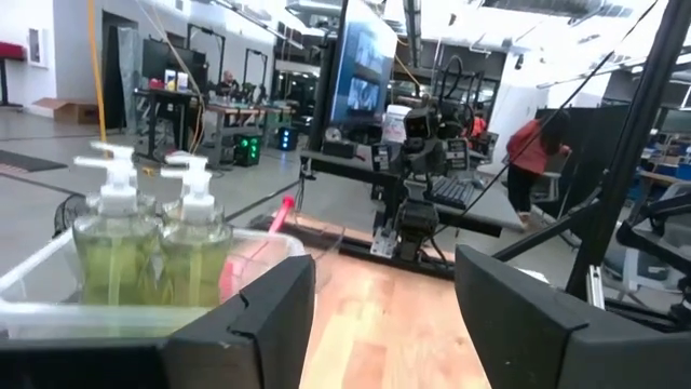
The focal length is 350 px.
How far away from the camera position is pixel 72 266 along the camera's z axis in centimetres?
34.6

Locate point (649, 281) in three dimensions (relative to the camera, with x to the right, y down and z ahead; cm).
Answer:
(177.7, 49.2, 203.9)

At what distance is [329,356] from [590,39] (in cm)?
556.9

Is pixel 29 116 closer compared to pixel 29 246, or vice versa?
pixel 29 246

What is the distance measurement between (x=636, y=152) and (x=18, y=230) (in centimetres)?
320.0

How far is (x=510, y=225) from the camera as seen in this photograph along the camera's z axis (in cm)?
109.8

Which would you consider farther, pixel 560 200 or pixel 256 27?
pixel 256 27

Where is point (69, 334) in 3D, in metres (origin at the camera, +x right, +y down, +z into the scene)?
(-0.210, 0.103, 0.260)

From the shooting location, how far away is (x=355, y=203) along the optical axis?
4.07 meters

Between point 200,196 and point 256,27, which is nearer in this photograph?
point 200,196

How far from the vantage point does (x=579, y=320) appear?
61 mm

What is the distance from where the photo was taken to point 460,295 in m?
0.10

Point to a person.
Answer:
[536, 151]

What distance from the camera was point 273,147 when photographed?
576.2cm

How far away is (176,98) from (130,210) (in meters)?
4.67

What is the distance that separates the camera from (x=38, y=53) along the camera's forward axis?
4941 mm

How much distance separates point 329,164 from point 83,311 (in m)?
1.05

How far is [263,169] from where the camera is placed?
517.8 cm
